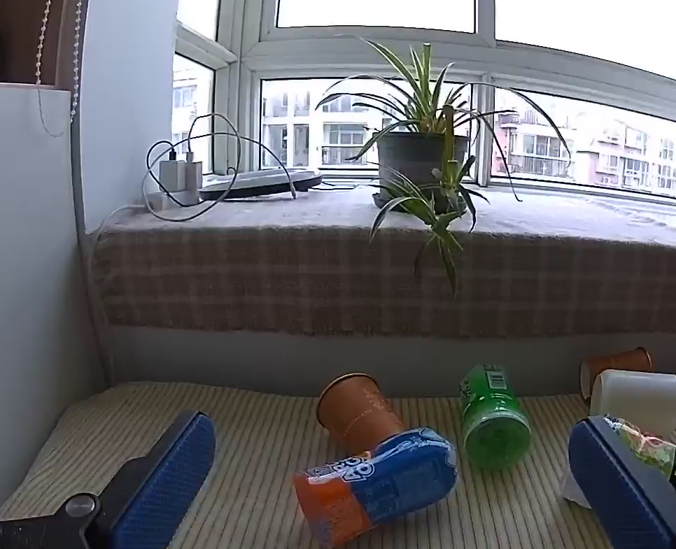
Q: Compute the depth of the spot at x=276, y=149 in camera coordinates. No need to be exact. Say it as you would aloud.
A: one hundred twenty-four centimetres
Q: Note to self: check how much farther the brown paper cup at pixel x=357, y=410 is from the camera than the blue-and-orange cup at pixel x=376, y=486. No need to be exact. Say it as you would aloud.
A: nine centimetres
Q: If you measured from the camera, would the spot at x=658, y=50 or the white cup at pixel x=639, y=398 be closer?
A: the white cup at pixel x=639, y=398
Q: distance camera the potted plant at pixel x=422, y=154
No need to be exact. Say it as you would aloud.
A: fifty-eight centimetres
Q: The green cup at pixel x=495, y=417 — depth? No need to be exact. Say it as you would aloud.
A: thirty-five centimetres
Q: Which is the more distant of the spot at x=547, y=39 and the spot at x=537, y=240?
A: the spot at x=547, y=39
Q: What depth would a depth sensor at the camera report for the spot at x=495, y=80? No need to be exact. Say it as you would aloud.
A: one hundred eleven centimetres
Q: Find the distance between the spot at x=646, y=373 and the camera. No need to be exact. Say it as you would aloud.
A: thirty-eight centimetres
